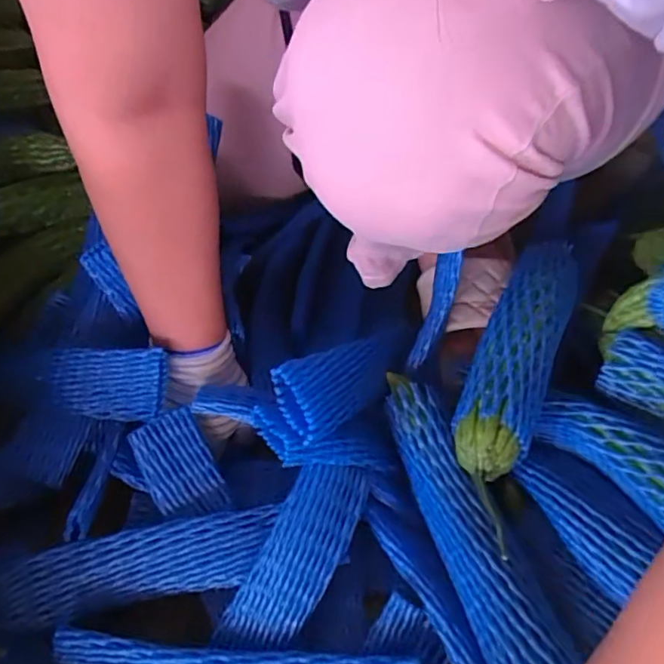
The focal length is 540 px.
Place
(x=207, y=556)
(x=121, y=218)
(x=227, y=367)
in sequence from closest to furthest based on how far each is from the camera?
(x=121, y=218)
(x=207, y=556)
(x=227, y=367)

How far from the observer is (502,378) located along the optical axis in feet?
1.321

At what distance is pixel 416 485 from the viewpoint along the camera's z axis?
0.413 m

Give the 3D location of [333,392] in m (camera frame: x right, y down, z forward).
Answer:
(0.001, 0.043, 0.385)

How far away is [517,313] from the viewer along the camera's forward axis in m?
0.438

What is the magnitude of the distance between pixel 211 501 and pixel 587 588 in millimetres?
275

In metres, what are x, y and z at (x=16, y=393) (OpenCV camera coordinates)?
(-0.265, 0.052, 0.454)

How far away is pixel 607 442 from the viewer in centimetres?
39.8

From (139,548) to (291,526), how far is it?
0.114m

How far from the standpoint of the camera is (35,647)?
0.369 meters

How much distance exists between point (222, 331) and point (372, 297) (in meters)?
0.160

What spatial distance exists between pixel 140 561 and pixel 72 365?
0.504ft

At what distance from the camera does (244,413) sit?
39.4 centimetres

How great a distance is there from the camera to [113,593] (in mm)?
382

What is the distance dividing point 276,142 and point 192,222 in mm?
255

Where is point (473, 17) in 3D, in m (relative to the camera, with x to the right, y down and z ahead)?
(0.055, -0.123, 0.213)

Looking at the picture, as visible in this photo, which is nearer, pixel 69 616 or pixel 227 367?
pixel 69 616

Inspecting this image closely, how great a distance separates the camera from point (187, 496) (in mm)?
415

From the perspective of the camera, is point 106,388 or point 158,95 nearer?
point 158,95

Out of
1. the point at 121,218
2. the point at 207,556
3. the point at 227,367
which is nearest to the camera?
the point at 121,218

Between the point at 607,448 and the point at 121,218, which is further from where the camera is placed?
the point at 607,448

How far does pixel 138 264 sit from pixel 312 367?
13.9 centimetres

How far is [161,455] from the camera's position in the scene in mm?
411
